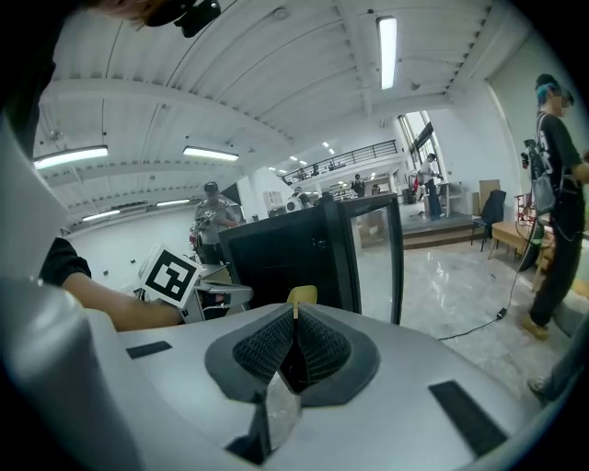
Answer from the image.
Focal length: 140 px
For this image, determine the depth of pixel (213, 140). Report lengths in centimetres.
About 212 centimetres.
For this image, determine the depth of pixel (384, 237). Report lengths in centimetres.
About 46 centimetres.
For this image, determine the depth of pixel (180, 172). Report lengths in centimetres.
About 268 centimetres.
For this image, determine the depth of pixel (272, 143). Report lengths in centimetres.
About 294 centimetres.
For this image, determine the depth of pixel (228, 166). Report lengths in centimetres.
About 349 centimetres.
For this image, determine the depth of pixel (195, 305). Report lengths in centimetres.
About 16 centimetres.
